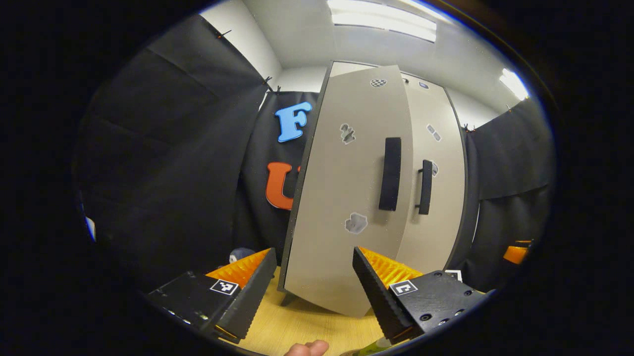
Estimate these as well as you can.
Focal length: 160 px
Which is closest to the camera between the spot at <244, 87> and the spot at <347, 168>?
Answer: The spot at <347, 168>
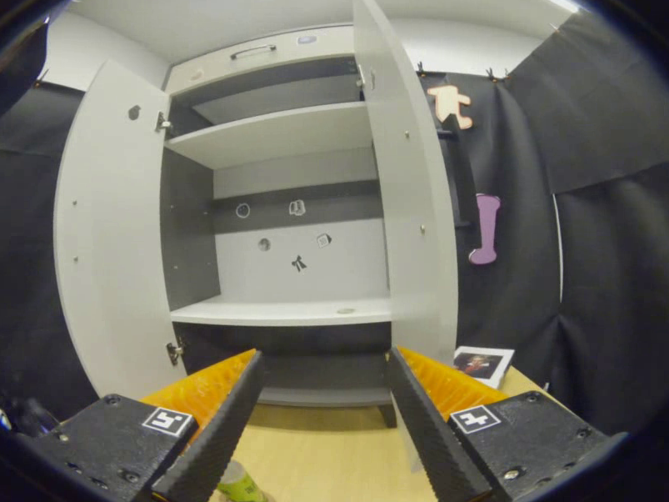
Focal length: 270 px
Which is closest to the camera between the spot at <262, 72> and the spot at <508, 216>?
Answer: The spot at <262, 72>
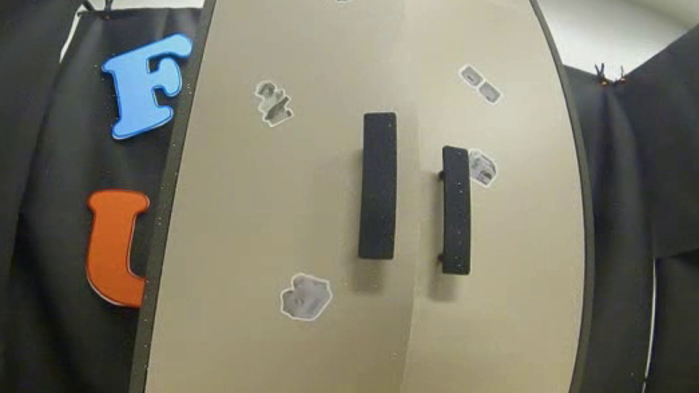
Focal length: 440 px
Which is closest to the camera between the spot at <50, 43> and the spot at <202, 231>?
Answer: The spot at <202, 231>
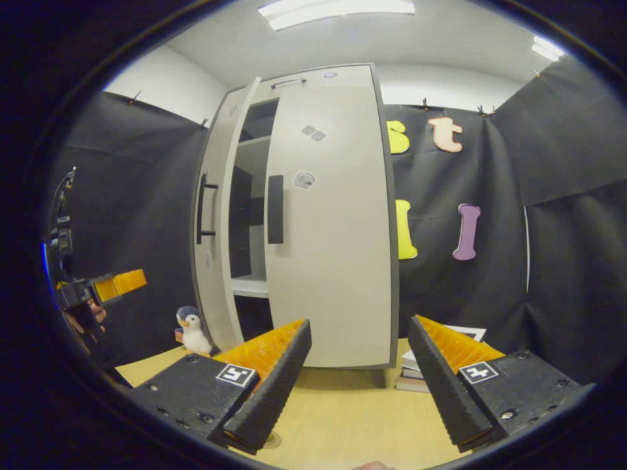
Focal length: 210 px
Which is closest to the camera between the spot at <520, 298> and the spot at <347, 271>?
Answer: The spot at <347, 271>
